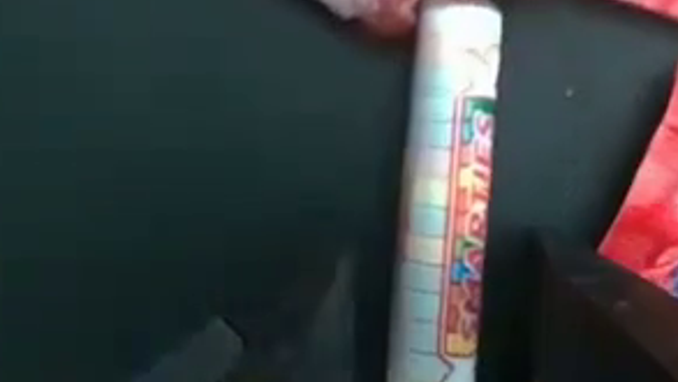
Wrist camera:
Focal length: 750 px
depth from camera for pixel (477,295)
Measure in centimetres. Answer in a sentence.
The camera is 10.9 cm from pixel (477,295).
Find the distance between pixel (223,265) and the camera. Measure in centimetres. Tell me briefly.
Approximately 11.6 cm.
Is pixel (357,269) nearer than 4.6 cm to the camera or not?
No.
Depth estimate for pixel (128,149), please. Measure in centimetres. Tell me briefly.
Maybe 11.7 cm.
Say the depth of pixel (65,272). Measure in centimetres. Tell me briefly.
11.8 cm, roughly.
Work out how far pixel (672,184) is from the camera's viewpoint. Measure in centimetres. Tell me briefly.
About 10.3 cm from the camera.
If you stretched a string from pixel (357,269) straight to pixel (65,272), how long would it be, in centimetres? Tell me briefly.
Around 4.4 cm.
